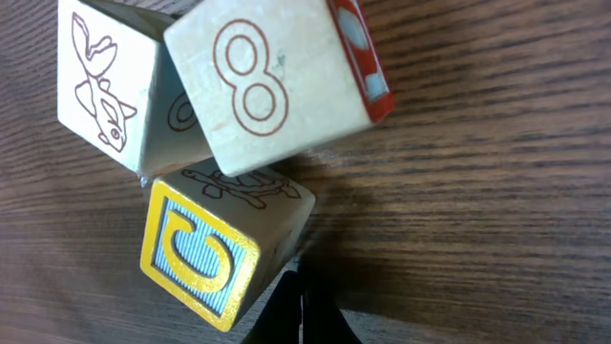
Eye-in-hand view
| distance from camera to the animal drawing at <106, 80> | 6.5 centimeters |
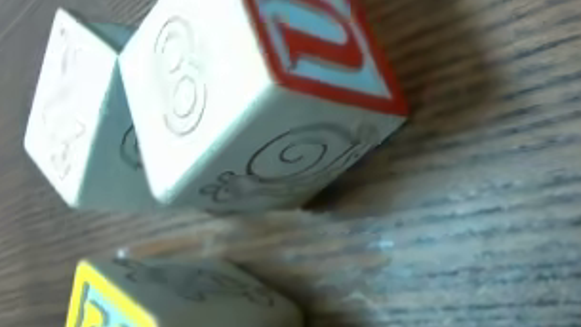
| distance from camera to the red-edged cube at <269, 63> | 8.1 centimeters |
